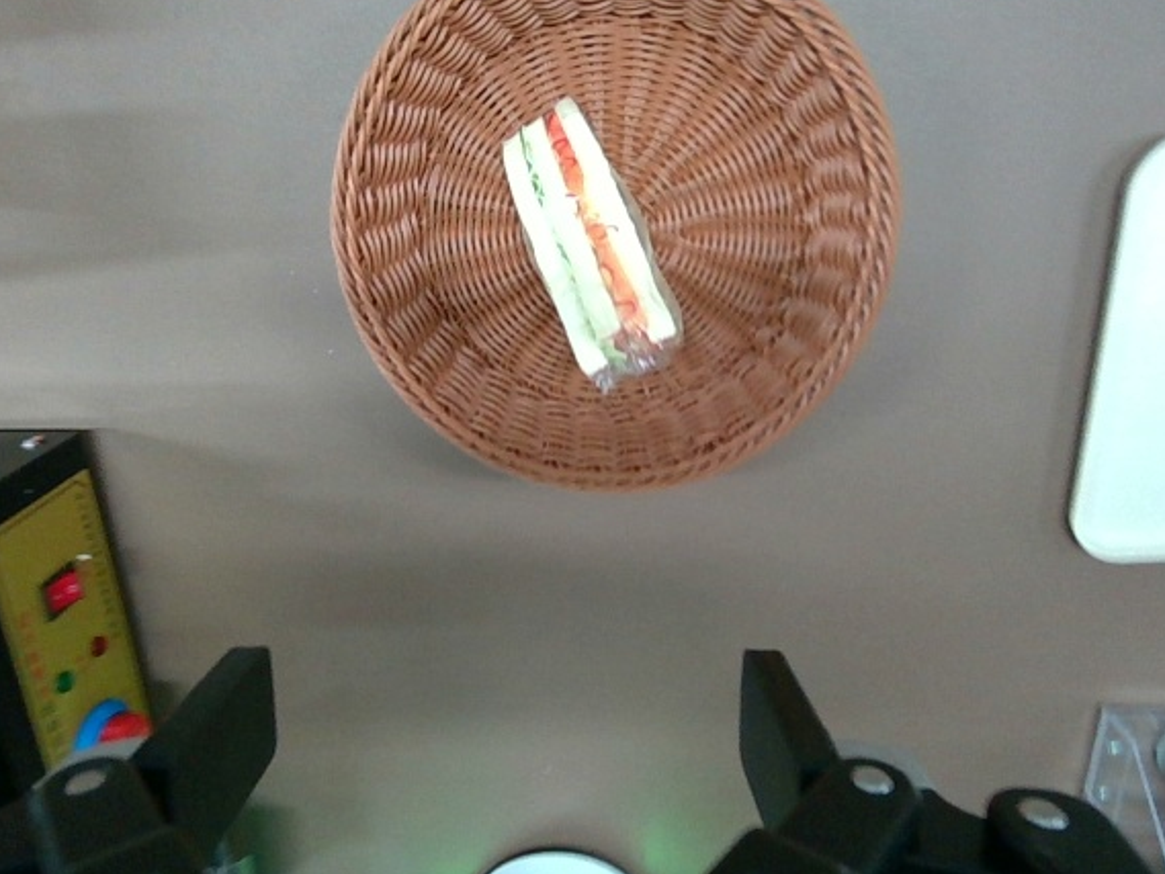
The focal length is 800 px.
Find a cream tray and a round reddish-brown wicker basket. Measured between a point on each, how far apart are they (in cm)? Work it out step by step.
Cream tray: at (1161, 357), depth ≈ 47.2 cm
Round reddish-brown wicker basket: at (426, 314), depth ≈ 46.3 cm
Difference across the image ≈ 43.8 cm
Depth difference = 47.2 - 46.3 = 0.9 cm
Total distance = sqrt(difference across the image^2 + depth difference^2) = sqrt(43.8^2 + 0.9^2) = 43.8 cm
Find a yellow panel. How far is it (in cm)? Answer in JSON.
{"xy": [56, 602], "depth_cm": 48.3}
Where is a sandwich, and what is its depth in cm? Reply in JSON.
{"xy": [592, 242], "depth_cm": 37.3}
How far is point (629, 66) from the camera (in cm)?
42.2
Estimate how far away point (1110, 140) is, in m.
0.434
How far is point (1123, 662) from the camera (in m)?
0.548
